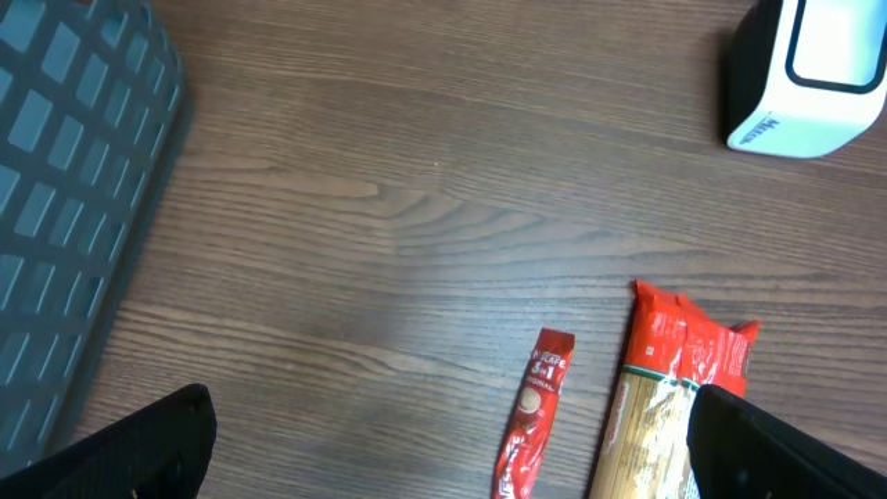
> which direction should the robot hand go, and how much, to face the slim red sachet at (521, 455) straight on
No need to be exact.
right: 52 mm, down: 187 mm
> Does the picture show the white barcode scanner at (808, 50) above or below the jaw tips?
above
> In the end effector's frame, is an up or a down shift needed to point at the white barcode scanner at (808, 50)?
up
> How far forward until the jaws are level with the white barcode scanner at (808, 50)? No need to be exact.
about 277 mm
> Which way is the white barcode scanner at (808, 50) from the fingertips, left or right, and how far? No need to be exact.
right: 258 mm
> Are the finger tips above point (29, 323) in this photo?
no
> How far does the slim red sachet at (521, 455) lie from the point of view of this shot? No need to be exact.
about 306 mm
